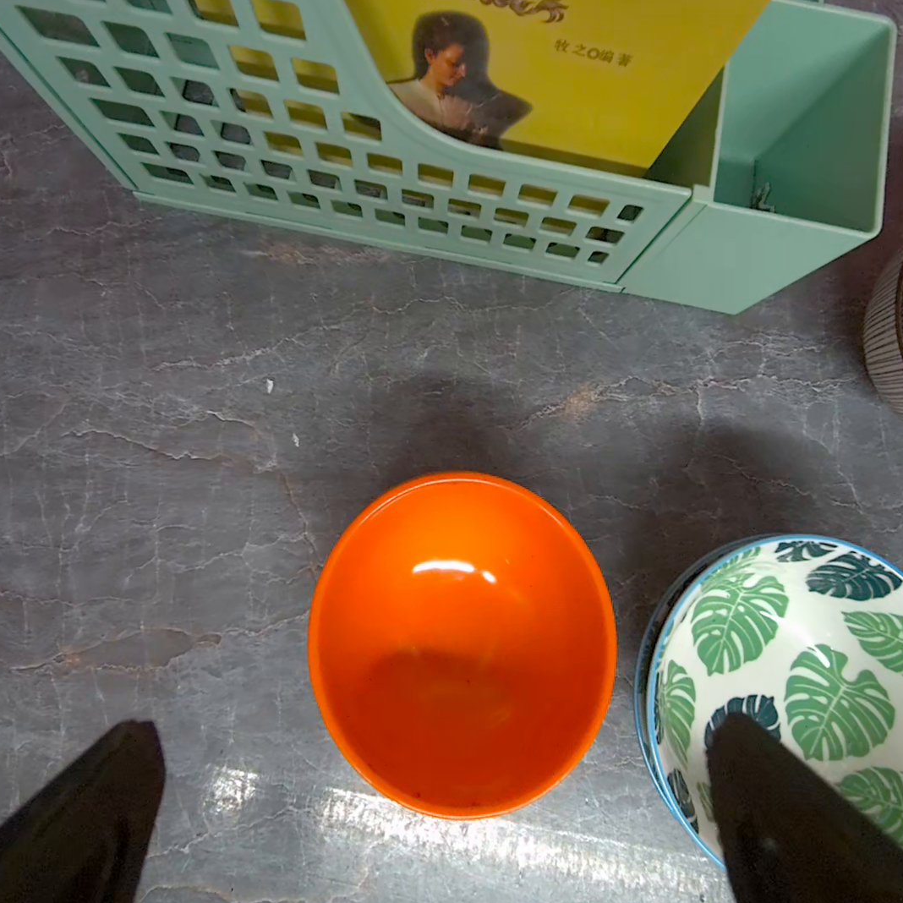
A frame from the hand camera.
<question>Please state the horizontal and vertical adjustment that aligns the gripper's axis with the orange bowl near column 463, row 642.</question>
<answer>right 0.013 m and down 0.103 m</answer>
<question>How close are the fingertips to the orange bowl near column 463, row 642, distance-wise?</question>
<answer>0.157 m</answer>
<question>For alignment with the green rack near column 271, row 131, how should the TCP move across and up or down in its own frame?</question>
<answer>left 0.063 m and up 0.082 m</answer>
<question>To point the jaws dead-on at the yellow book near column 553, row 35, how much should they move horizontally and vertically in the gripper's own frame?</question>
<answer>right 0.037 m and up 0.108 m</answer>
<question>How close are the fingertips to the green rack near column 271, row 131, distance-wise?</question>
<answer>0.214 m</answer>
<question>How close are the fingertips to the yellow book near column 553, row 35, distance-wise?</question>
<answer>0.182 m</answer>
